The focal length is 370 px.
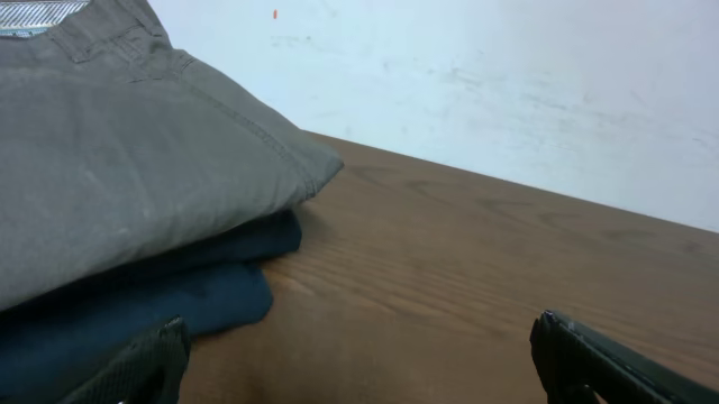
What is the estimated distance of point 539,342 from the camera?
91 millimetres

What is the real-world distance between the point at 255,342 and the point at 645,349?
36.5cm

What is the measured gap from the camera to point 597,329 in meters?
0.359

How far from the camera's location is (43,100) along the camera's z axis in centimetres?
18.9

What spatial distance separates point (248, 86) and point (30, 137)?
0.453 meters

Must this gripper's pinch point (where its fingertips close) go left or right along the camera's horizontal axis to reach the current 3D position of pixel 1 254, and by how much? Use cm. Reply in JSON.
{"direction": "left", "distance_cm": 14.1}

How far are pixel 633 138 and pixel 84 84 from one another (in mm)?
676

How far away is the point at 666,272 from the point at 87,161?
0.630 m

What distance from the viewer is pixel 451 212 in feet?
1.604

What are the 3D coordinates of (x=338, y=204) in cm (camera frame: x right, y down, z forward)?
(-2.8, 0.2, 44.7)

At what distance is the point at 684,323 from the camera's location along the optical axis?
39.8 cm

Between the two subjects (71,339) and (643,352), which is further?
(643,352)

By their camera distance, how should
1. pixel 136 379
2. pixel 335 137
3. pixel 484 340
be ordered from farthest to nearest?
pixel 335 137
pixel 484 340
pixel 136 379

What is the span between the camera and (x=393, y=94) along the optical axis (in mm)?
567

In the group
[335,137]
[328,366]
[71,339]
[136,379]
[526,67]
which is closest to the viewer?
[136,379]

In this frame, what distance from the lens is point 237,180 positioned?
223mm

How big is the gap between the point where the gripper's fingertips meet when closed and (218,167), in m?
0.161

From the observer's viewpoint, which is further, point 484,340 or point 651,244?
point 651,244

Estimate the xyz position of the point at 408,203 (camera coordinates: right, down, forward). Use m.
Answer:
(0.061, 0.001, 0.485)

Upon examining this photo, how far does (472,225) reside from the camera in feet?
1.551

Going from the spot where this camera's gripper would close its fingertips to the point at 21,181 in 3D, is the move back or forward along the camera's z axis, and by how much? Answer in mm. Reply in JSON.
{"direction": "forward", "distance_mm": 59}

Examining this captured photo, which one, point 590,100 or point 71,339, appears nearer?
point 71,339

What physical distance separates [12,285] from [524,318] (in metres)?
0.369

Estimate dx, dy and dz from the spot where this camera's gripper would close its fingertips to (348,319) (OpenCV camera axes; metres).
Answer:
(-0.010, 0.064, 0.210)

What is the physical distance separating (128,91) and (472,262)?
0.354m

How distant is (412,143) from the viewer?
0.602m

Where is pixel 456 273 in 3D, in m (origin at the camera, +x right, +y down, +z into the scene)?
(0.100, 0.074, 0.385)
